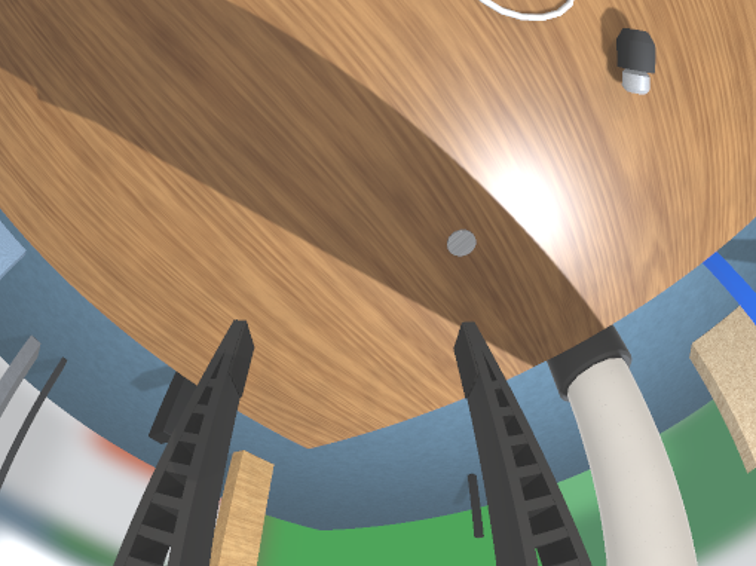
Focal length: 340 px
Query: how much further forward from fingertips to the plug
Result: roughly 7.5 cm
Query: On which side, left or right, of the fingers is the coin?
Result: right
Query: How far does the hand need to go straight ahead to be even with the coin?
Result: roughly 9.6 cm
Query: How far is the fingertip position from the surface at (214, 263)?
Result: roughly 15.5 cm
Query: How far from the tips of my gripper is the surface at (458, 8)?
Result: roughly 16.7 cm
